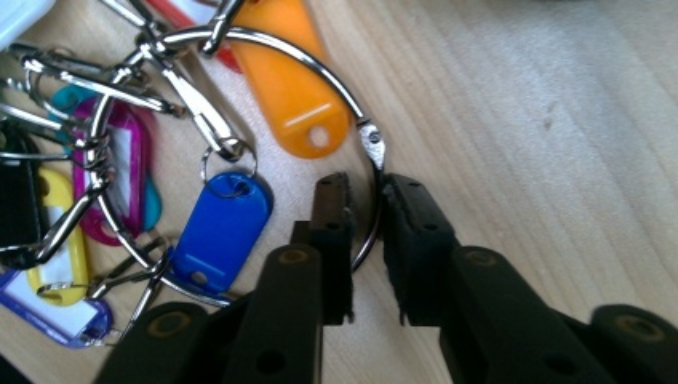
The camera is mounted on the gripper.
**Question:** What depth does the camera see the orange tag seen at (295, 88) at? In millimetres, please.
**Answer:** 93 mm

**Question:** How broad is the blue tag seen at (223, 229)? In millimetres, please.
**Answer:** 22 mm

**Question:** the depth at the blue tag seen at (223, 229)? In millimetres, please.
**Answer:** 111 mm

